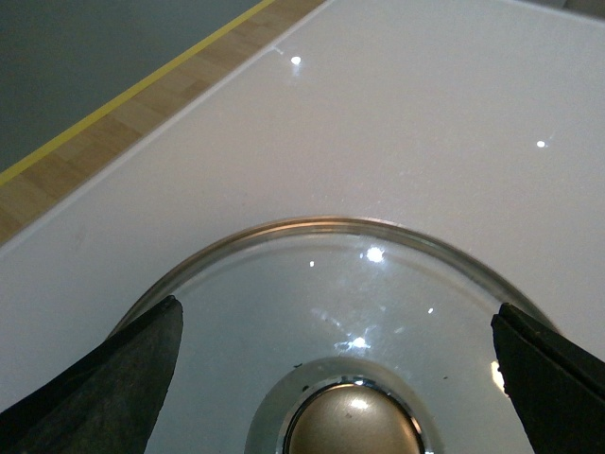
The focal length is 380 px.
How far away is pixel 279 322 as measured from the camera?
0.202 meters

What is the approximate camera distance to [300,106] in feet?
1.030

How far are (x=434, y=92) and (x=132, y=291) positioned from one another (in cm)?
28.3

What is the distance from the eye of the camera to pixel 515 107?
0.312 m

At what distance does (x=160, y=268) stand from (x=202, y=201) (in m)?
0.055

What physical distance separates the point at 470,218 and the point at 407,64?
0.179 metres

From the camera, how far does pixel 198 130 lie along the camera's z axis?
296 mm

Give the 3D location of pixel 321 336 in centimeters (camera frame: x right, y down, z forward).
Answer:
(1.1, 5.4, 19.7)

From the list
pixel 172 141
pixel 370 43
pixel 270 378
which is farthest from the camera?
pixel 370 43

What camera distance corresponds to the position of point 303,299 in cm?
20.9

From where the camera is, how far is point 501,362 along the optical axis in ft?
0.317

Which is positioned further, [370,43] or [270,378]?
[370,43]

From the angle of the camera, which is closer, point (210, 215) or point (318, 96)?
point (210, 215)

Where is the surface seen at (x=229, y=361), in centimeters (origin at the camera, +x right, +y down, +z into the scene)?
(-3.6, 6.6, 19.0)

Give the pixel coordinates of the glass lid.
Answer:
[284,283]

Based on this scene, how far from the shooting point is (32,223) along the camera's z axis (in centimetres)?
24.5

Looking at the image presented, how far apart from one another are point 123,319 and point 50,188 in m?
1.194

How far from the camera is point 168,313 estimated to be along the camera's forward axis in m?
0.093
